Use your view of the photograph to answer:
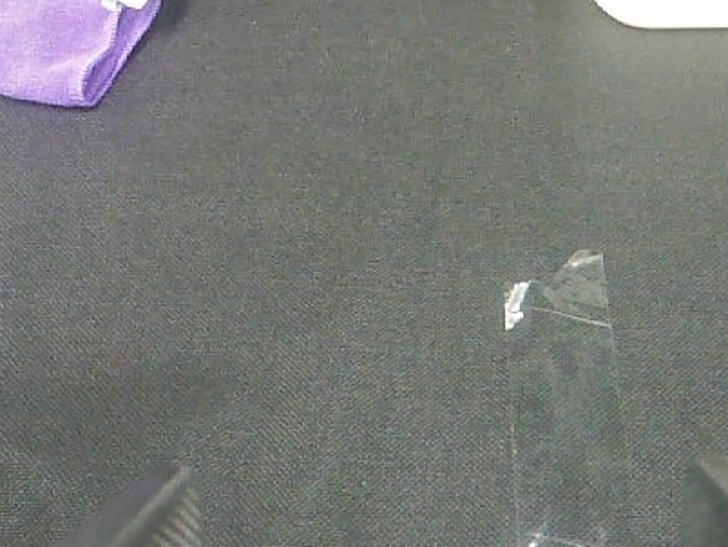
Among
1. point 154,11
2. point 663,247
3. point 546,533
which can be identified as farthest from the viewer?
point 154,11

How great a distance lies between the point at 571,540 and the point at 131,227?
0.747ft

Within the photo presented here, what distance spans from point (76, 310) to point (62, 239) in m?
0.039

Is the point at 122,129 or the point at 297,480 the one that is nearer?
the point at 297,480

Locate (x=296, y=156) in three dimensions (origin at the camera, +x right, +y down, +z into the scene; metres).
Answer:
(-0.031, -0.054, 0.423)

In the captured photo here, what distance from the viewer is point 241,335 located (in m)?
0.370

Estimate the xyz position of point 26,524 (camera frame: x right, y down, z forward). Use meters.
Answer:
(-0.119, 0.089, 0.332)

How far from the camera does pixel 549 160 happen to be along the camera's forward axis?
1.347ft

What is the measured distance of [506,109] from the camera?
0.430 metres

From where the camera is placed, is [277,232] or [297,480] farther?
[277,232]

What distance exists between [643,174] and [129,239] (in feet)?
0.751

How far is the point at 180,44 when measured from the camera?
18.66 inches

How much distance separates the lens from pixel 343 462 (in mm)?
337

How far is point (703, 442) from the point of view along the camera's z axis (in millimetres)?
330

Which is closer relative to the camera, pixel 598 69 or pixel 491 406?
pixel 491 406

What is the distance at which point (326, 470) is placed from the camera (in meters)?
0.335

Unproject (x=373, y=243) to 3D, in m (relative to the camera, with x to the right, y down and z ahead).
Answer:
(0.004, -0.013, 0.392)

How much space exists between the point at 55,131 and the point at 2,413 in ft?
0.489

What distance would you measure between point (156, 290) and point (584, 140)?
20.3 centimetres

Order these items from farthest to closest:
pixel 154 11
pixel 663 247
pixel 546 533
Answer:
1. pixel 154 11
2. pixel 663 247
3. pixel 546 533

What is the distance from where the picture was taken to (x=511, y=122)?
42.5 cm

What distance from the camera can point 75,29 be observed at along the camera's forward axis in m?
0.478

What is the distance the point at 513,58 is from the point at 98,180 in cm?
20.6
